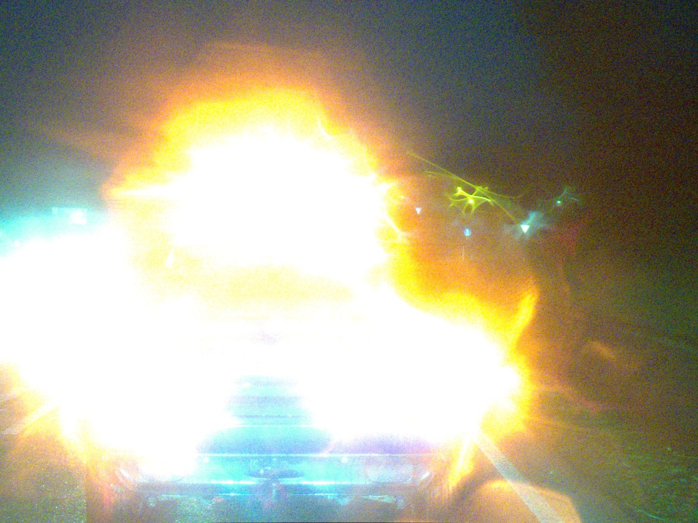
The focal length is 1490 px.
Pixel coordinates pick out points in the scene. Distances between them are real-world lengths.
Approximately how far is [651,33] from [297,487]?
32.8m

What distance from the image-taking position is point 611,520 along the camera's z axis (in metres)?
8.17

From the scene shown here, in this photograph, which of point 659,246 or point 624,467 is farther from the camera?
point 659,246

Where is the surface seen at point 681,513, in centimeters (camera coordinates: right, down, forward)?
(171, 129, 772)

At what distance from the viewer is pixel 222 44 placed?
253 inches

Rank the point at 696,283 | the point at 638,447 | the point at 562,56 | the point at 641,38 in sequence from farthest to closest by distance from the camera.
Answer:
the point at 562,56, the point at 641,38, the point at 696,283, the point at 638,447

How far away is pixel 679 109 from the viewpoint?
3625cm

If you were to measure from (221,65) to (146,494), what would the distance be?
1857 millimetres

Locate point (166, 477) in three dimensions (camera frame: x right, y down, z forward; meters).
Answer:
(-0.78, 0.93, 6.42)

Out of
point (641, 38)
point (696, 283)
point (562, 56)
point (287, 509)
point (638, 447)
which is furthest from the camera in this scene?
point (562, 56)

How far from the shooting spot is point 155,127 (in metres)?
6.50

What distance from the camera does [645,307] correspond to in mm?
29825

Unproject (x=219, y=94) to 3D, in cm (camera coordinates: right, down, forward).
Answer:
(-56, -72, 644)

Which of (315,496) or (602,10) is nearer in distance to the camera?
(315,496)

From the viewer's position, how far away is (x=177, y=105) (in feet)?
21.0

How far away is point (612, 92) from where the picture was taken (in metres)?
38.2

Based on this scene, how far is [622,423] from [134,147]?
5.91 meters

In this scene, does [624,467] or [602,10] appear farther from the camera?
[602,10]

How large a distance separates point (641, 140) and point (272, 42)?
33731 millimetres

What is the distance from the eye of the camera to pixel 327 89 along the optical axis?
21.0 feet

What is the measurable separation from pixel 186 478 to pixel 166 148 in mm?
1404

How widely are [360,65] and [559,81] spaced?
45.4m

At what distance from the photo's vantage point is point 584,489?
8903 millimetres
